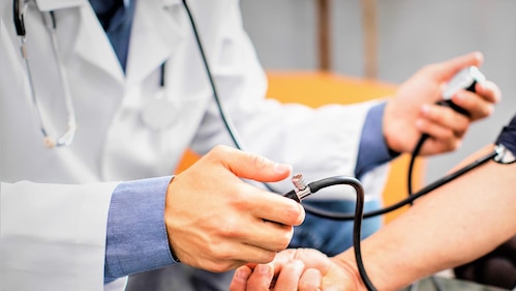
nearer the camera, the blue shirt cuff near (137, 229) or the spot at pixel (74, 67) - The blue shirt cuff near (137, 229).
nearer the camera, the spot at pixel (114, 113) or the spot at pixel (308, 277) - The spot at pixel (308, 277).
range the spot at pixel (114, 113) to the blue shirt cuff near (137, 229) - 28.6 centimetres.
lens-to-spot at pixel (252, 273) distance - 107.6 centimetres.
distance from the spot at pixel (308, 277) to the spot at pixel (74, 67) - 36.4 centimetres.
